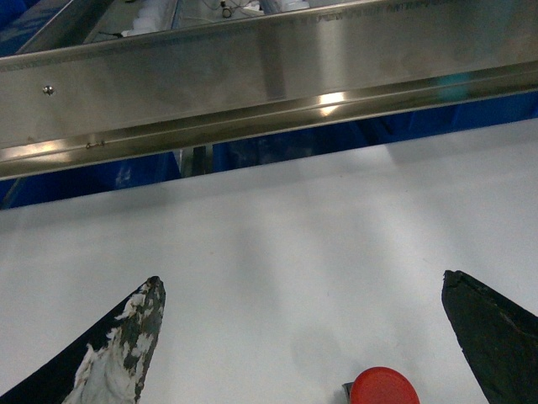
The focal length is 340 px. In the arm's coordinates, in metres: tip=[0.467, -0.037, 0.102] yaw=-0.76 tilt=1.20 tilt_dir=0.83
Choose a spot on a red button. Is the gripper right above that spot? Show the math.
Red button: at (380, 385)
Going straight down, the gripper lands at: (307, 397)
Offset right in the picture ~ 0.039 m
Offset up in the picture ~ -0.007 m (measured in the arm's xy plane; from this camera angle, the point appears above the landing spot)
Picture right, in the arm's axes = (cos(yaw), sin(yaw)) = (cos(-0.76), sin(-0.76)) = (0.725, -0.689)
Picture up, in the arm's axes = (-sin(yaw), cos(yaw)) = (0.689, 0.725)
Move = offset right * picture right + offset up * picture up = 0.039 * (0.725, -0.689) + (-0.007) * (0.689, 0.725) = (0.023, -0.032) m
New position = tip + move = (0.467, -0.037) + (0.023, -0.032) = (0.490, -0.069) m
Length of the move = sqrt(0.023**2 + (-0.032)**2) = 0.039 m
Lined up (within 0.02 m)? 0.039 >= 0.02, so no
